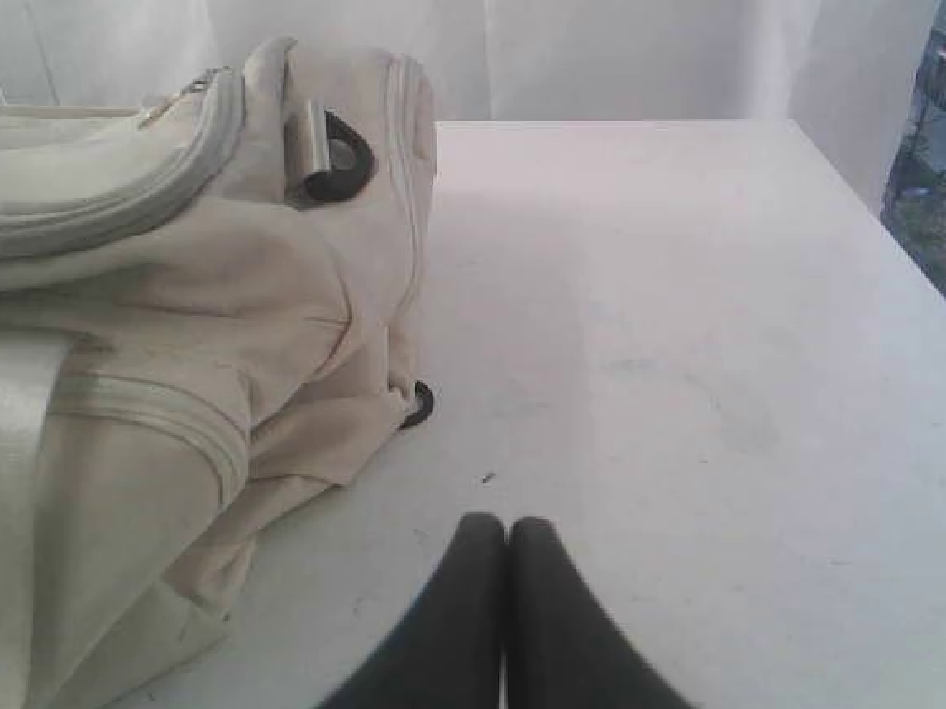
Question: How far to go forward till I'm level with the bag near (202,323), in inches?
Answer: 5.4in.

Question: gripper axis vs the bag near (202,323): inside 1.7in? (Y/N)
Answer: N.

